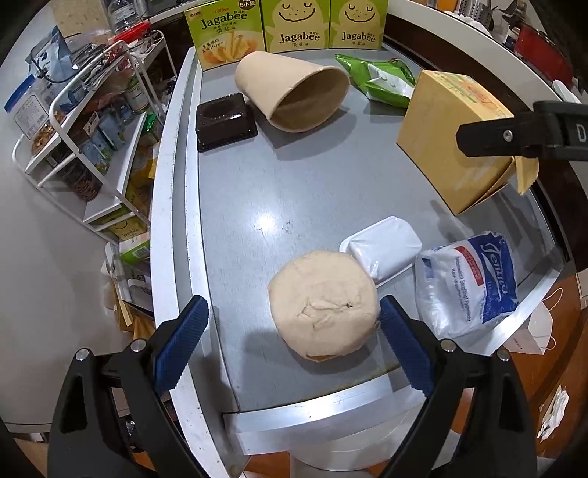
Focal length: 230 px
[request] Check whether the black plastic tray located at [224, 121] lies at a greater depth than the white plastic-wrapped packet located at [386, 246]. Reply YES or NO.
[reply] YES
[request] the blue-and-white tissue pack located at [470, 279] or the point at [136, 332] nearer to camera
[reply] the blue-and-white tissue pack located at [470, 279]
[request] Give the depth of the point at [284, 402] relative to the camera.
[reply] 10.1 cm
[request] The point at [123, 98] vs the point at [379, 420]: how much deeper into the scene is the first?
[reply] 41.4 cm
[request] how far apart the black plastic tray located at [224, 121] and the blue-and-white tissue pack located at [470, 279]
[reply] 20.1 cm
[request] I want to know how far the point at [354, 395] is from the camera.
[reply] 9.7 cm
